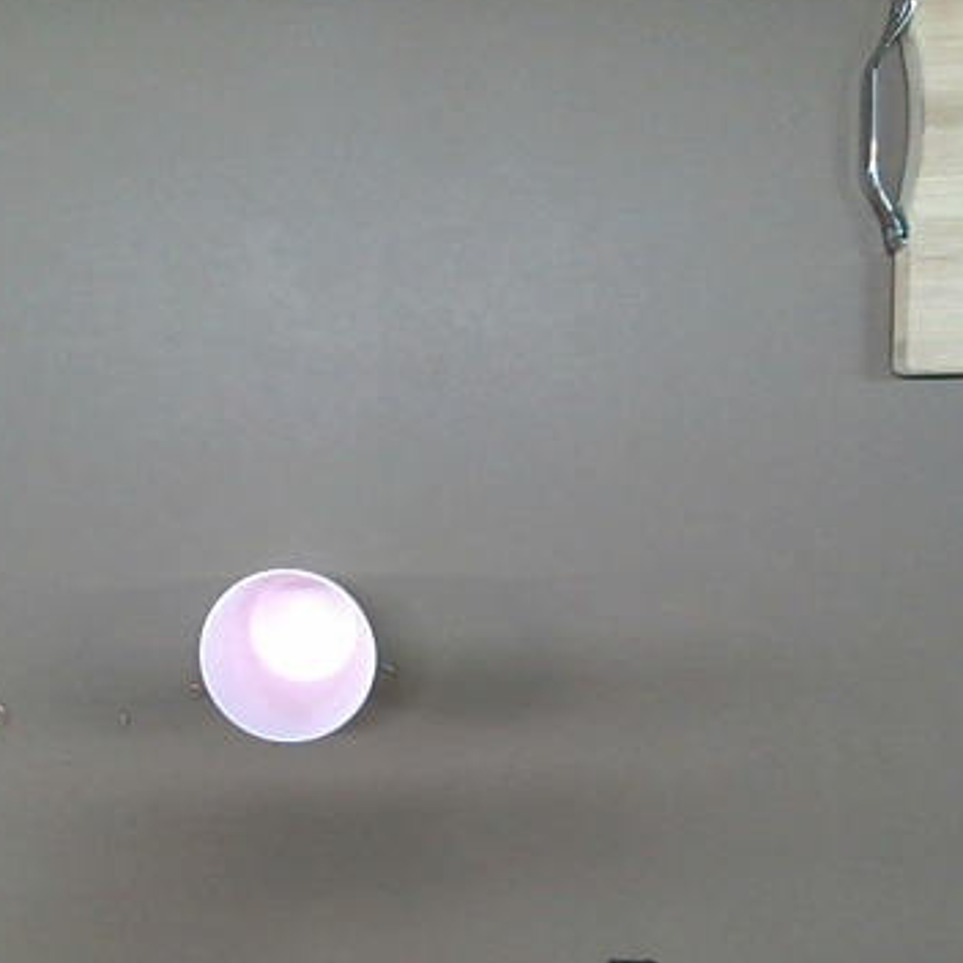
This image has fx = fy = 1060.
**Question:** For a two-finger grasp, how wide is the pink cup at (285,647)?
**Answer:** Around 0.084 m, I'd say.

